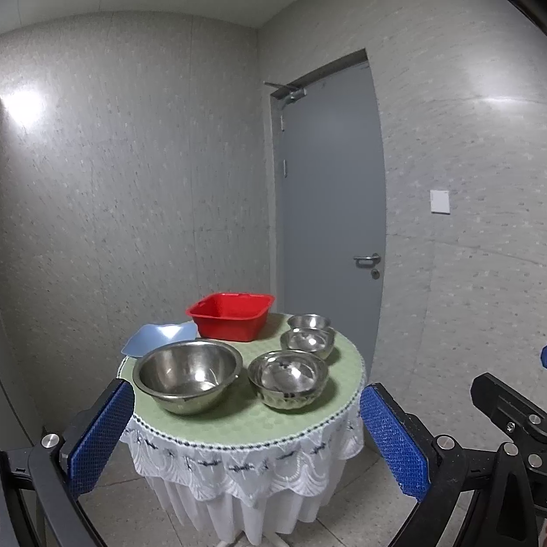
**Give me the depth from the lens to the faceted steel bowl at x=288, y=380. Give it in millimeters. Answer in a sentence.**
The estimated depth of the faceted steel bowl at x=288, y=380 from the camera is 606 millimeters.

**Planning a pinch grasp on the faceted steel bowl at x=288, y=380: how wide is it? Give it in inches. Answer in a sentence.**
The width of the faceted steel bowl at x=288, y=380 is 6.4 inches.

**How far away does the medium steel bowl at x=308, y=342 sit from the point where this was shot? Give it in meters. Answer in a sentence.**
The depth of the medium steel bowl at x=308, y=342 is 0.736 meters.

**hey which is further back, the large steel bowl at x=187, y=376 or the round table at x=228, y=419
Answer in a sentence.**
Between the large steel bowl at x=187, y=376 and the round table at x=228, y=419, the greater distance from the camera belongs to the large steel bowl.

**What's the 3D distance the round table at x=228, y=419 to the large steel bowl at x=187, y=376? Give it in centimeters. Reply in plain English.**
Straight-line distance, the round table at x=228, y=419 to the large steel bowl at x=187, y=376: 18.5 centimeters.

